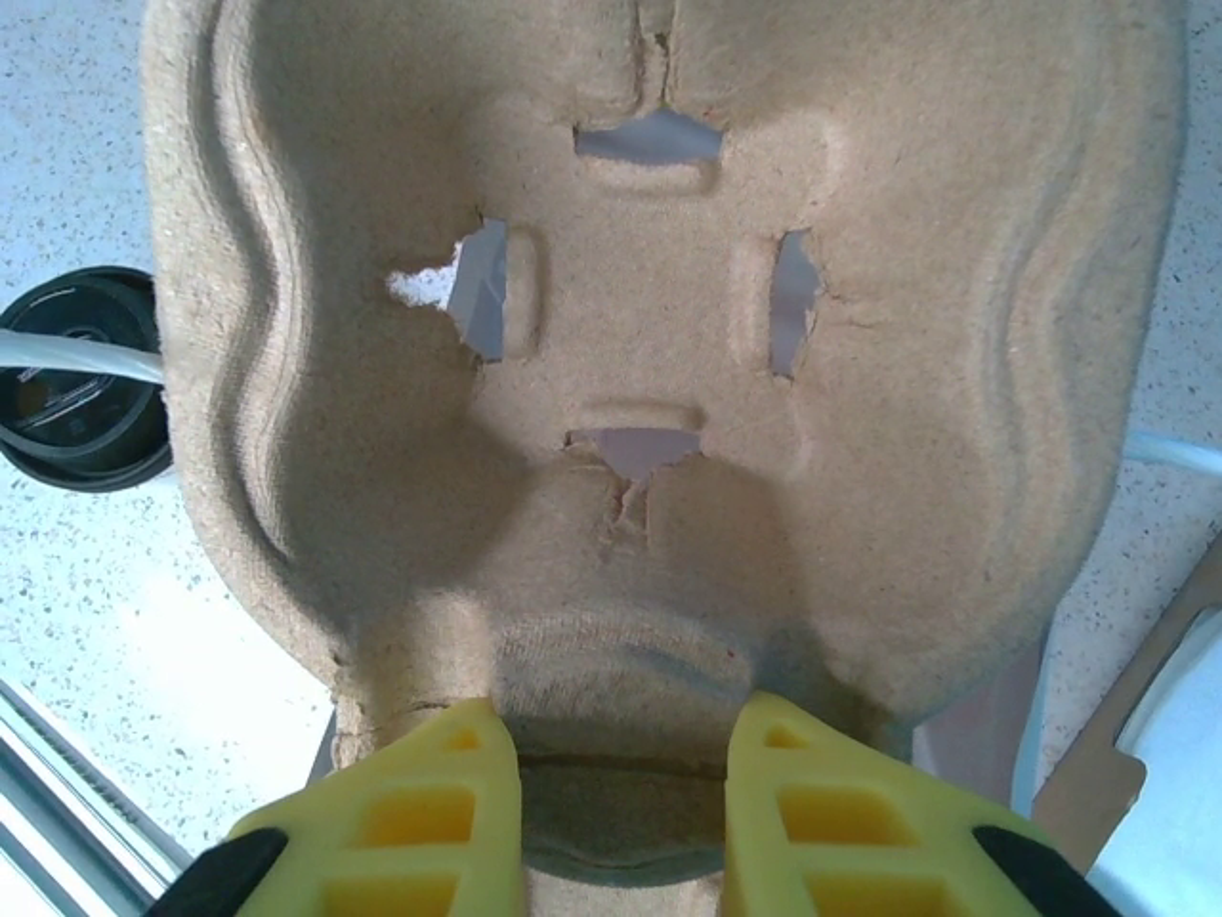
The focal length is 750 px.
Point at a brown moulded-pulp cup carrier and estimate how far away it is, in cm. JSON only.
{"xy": [631, 287], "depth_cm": 11.6}
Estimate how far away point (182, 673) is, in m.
0.374
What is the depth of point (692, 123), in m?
0.107
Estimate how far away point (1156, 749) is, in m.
0.308
